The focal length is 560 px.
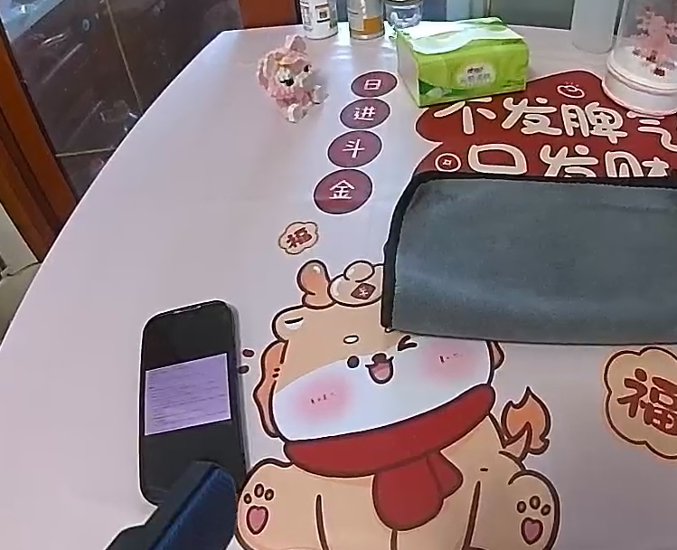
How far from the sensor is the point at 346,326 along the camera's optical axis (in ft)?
1.398

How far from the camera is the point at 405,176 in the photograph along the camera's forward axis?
533mm

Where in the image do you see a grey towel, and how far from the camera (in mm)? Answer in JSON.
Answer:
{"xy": [560, 265], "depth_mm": 422}

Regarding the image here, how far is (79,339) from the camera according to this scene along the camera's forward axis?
0.463 metres

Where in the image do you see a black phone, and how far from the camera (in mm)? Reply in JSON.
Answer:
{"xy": [192, 393], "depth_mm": 396}

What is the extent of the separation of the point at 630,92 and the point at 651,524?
1.604 ft

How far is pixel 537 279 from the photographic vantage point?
41.4 centimetres

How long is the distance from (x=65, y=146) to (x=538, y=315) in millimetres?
1218

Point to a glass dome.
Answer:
(657, 46)

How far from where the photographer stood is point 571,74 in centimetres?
63.7

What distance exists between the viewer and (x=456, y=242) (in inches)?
17.77

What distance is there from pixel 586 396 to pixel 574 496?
76 millimetres

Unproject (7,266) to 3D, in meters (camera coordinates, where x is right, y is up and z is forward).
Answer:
(-1.016, 0.042, 1.474)

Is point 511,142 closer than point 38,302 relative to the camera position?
No

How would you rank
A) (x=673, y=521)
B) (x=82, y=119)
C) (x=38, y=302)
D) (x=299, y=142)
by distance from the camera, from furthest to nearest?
(x=82, y=119), (x=299, y=142), (x=38, y=302), (x=673, y=521)

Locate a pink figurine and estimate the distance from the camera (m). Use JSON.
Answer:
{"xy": [291, 79], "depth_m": 0.600}

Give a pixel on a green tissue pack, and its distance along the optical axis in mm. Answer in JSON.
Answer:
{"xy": [461, 60], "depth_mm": 572}

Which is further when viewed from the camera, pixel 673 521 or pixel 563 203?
pixel 563 203

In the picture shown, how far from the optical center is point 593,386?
35.7 cm

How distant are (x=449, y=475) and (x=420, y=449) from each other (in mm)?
27

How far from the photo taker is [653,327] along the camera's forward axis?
0.362 m

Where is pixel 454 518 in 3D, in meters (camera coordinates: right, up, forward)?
(0.067, -0.151, 0.316)
